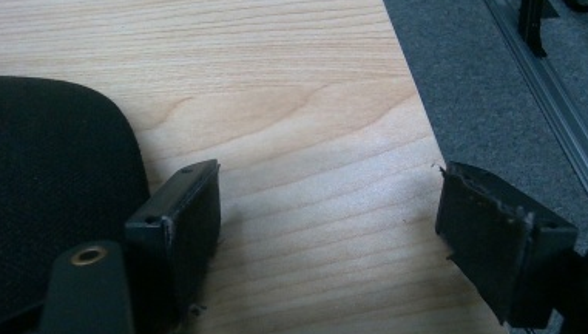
[request] How far into the scene is the metal rail at (556, 116), counting from the camera?
Options: 84.8 cm | 157.4 cm
[reply] 84.8 cm
[request] Depth estimate for pixel (375, 166), please.
Options: 12.1 cm | 6.1 cm
[reply] 12.1 cm
[request] Pixel (371, 70): more than 6 cm from the lens or not?
Options: No | Yes
[reply] Yes
[request] Find the depth of pixel (405, 212).
Options: 22.6 cm | 5.6 cm | 11.3 cm
[reply] 11.3 cm
[request] Checking: how far is pixel (397, 129) from my camera right now?
Options: 12.9 cm | 22.1 cm
[reply] 12.9 cm
